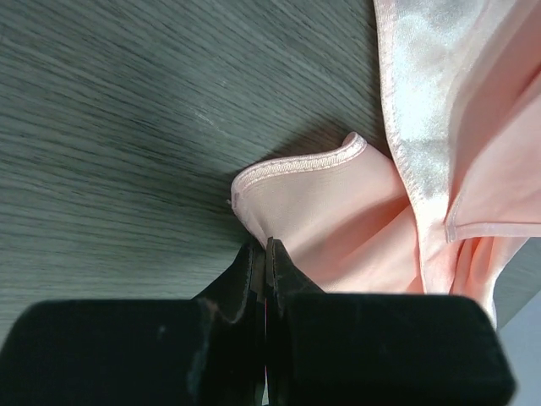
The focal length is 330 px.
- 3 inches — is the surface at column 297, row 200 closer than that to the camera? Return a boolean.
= False
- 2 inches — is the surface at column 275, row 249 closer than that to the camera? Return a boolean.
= False
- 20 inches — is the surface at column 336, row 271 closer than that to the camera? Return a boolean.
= True
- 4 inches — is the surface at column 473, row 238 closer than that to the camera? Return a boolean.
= False
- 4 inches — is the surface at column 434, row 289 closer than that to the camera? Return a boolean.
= False
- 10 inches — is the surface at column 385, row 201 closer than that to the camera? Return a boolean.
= True
